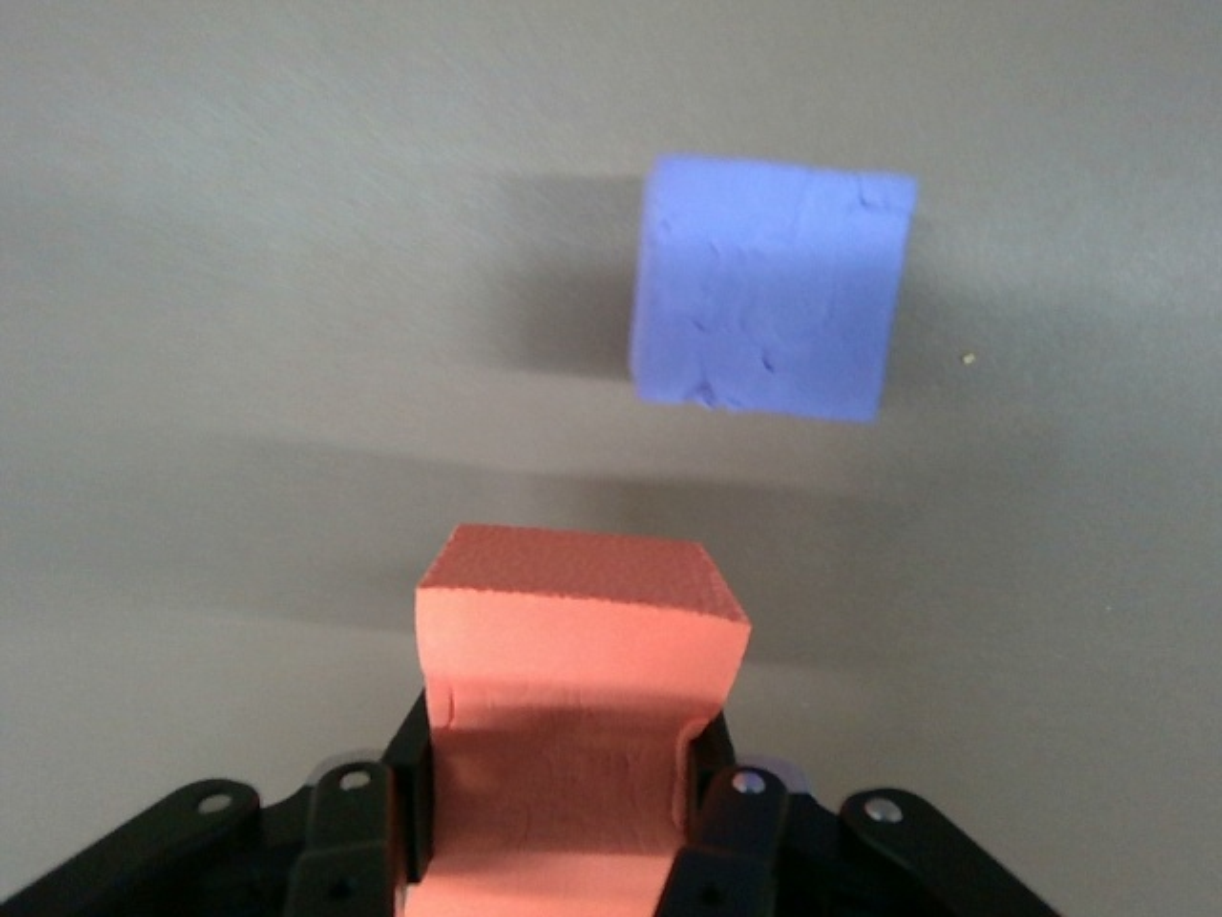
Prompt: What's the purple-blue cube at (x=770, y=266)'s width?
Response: around 2.5 inches

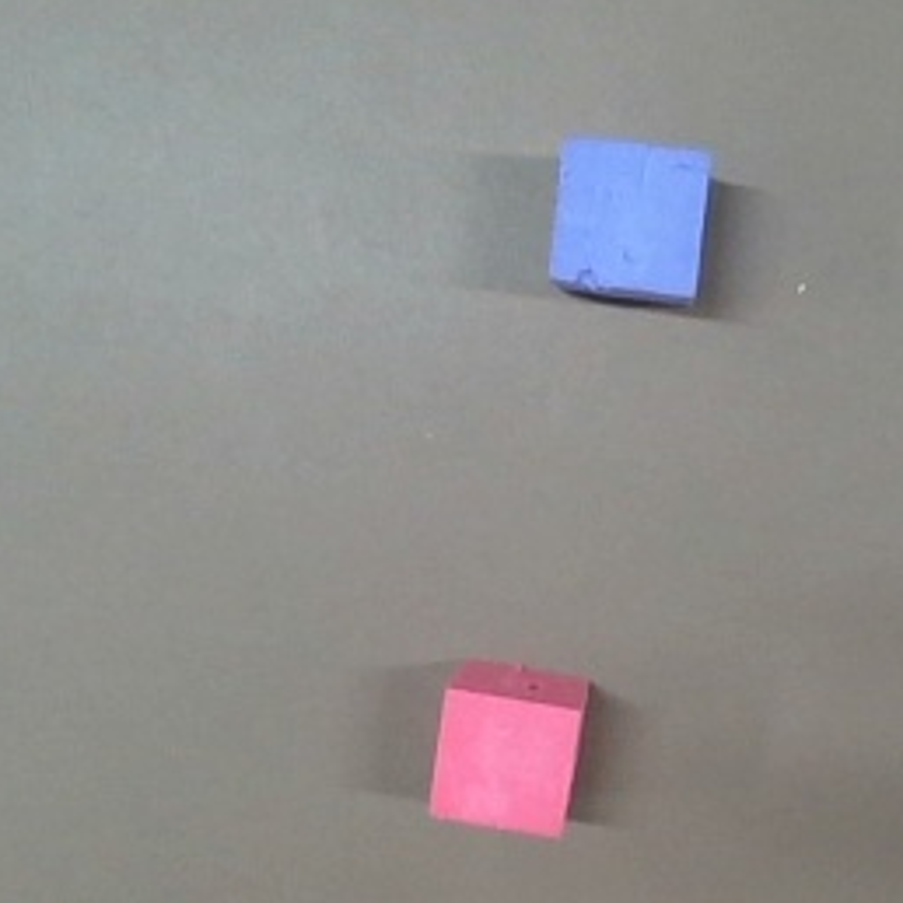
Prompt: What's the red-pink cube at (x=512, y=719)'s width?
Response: around 2.4 inches

